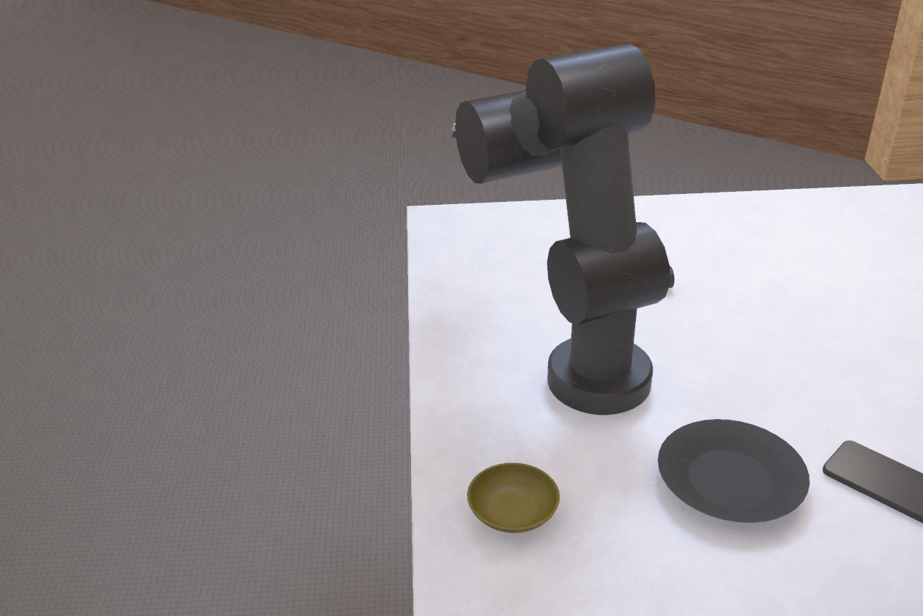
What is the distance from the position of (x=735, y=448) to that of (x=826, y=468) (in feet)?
0.339

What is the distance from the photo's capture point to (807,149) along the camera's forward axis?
3.369 m

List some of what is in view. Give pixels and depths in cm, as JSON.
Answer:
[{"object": "bowl", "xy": [513, 497], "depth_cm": 110.4}]

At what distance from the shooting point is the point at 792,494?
1084 millimetres

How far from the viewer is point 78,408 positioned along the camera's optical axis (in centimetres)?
228.4

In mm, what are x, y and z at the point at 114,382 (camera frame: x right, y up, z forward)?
(-852, -183, 2363)

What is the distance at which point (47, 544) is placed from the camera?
1935mm

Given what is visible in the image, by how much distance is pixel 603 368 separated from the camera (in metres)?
1.215

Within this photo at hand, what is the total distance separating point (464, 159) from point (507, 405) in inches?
12.62

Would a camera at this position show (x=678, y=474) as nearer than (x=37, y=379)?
Yes

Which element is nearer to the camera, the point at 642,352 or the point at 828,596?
the point at 828,596

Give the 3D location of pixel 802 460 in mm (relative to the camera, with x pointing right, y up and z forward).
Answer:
(397, -177, 1120)

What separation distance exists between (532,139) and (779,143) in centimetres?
252.6

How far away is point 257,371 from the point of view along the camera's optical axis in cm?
239.0

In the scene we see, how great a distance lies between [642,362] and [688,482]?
195 mm

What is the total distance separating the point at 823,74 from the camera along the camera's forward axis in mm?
3224

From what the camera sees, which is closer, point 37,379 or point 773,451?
point 773,451

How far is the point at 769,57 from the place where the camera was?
330.0 centimetres
